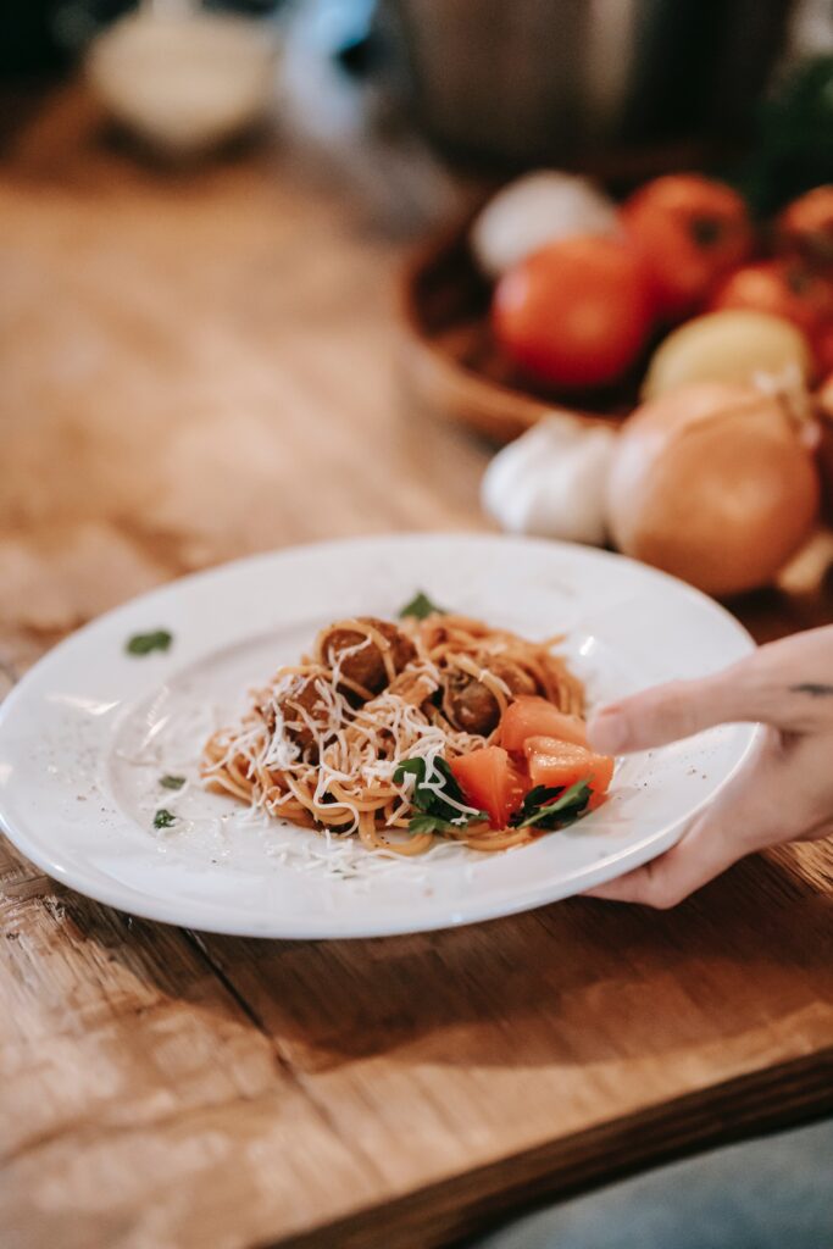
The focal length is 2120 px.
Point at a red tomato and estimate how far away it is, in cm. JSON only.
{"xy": [575, 311], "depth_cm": 104.3}
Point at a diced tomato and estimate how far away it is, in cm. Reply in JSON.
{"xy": [567, 765], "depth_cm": 72.2}
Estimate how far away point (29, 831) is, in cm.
71.4
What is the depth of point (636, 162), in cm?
127.1
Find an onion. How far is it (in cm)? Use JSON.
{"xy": [715, 484], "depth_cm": 85.9}
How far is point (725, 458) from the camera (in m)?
0.859
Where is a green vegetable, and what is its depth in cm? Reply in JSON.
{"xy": [436, 798], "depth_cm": 72.4}
